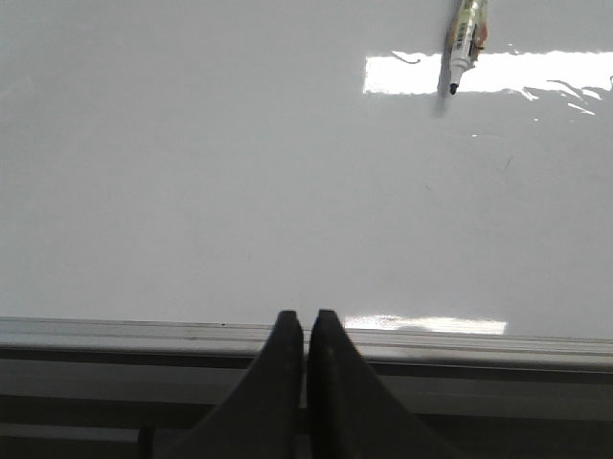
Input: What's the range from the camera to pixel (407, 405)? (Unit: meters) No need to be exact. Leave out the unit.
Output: 0.35
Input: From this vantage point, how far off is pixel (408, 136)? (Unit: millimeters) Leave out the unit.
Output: 360
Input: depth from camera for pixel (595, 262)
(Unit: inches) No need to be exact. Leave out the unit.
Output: 13
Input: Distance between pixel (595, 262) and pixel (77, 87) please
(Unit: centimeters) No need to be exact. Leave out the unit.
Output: 41
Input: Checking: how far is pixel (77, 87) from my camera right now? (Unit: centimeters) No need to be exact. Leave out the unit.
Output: 37
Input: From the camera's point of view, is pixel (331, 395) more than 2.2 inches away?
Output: Yes
